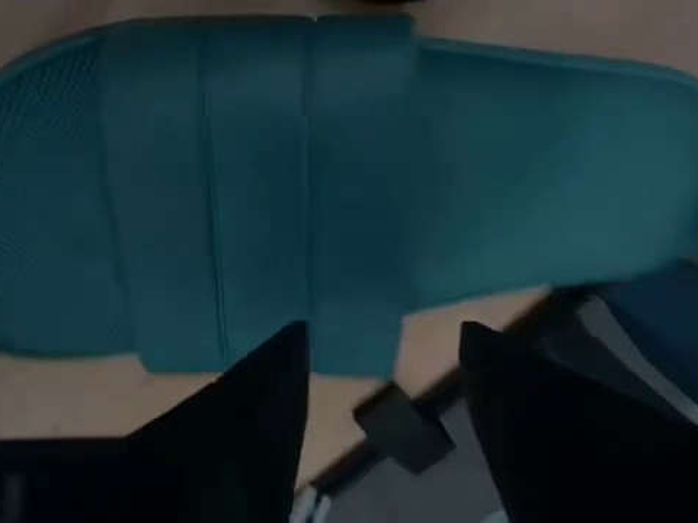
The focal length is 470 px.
Say how far the surface at (12,249) is from the surface at (131,346). Report lengths in centimetres. Reply in plain English.
4.8 centimeters
How much more remote from the camera is the surface at (393,499) than the surface at (131,346)? Report lengths in centimetres. Reply in plain English.
About 10.3 centimeters further away.
How far does the surface at (249,221) lie from the point of view of this shot? Report lengths in centimetres. Reply in plain English.
Looks like 14.4 centimeters.
Distance of the surface at (458,376) from the lens? Report lengths in centimetres. Reply in plain English.
I'd say 23.8 centimeters.
Could you estimate how far the surface at (12,249) is from the camera? Report lengths in centimetres. Reply in plain English.
It's roughly 14.5 centimeters from the lens.
Which is the more distant of the surface at (377,484) and the surface at (386,164)? Reply in plain English.
Looks like the surface at (377,484).
